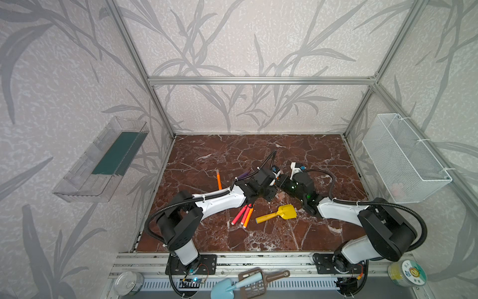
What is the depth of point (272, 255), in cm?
78.5
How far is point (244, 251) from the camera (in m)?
0.791
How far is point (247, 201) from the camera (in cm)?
62.3
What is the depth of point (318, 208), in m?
0.649
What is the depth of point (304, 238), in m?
0.827
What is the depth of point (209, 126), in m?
1.238
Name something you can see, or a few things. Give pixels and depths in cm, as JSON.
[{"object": "brown toy rake sieve", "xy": [244, 274], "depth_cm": 72.9}, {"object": "yellow toy shovel", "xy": [287, 211], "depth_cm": 89.8}, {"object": "small circuit board", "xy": [197, 280], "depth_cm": 71.5}]
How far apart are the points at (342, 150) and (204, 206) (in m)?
0.987
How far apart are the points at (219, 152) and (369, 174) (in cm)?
91.1
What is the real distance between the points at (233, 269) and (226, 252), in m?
0.075
